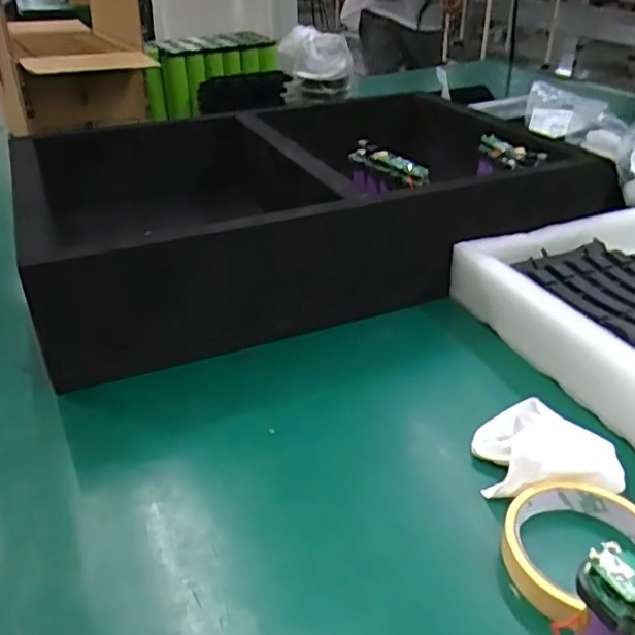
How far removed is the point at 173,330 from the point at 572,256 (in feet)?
1.239

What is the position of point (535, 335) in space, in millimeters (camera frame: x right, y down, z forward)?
(180, 15, 512)

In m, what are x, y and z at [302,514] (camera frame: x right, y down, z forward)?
(-0.009, 0.125, 0.393)

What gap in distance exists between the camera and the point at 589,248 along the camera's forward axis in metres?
0.602

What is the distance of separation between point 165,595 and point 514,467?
22.3 cm

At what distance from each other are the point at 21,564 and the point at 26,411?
0.453 feet

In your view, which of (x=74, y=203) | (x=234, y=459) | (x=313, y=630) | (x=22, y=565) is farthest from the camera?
(x=74, y=203)

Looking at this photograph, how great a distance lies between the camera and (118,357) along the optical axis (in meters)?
0.497

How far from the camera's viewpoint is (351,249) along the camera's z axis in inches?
21.09

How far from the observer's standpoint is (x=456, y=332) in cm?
55.7

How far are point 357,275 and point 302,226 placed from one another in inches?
3.18

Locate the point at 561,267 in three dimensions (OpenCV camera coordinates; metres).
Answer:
(0.226, -0.046, 0.575)

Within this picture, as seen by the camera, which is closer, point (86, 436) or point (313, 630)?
point (313, 630)

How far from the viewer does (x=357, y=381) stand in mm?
495

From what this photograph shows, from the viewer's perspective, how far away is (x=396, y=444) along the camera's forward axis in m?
0.443

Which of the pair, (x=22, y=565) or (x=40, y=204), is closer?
(x=22, y=565)

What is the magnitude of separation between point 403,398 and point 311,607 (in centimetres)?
17.9

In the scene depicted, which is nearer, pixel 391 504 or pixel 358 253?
pixel 391 504

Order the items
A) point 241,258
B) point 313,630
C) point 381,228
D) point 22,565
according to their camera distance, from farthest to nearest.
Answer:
point 381,228, point 241,258, point 22,565, point 313,630

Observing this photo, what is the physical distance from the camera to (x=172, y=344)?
51.2 cm

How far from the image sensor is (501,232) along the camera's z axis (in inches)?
23.80

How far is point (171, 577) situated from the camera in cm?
35.6

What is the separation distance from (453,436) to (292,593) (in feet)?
0.540
